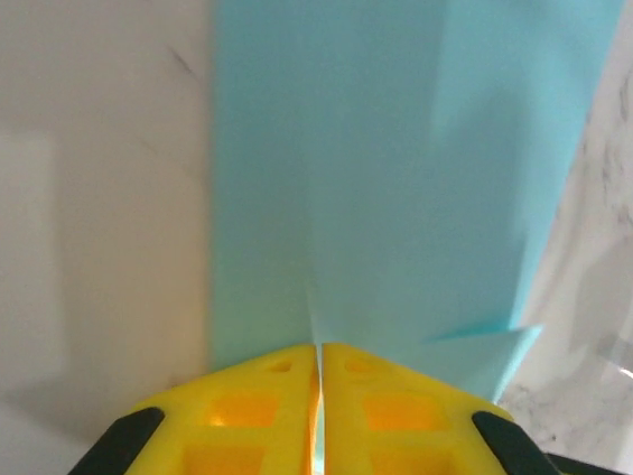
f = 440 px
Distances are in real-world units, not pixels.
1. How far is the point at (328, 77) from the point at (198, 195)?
2.9 centimeters.
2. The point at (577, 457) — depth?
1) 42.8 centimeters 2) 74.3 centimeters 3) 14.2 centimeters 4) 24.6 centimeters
4)
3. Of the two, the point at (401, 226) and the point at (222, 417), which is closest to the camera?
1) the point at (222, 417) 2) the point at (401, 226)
1)
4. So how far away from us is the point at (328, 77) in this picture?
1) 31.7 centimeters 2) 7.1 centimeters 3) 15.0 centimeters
2)
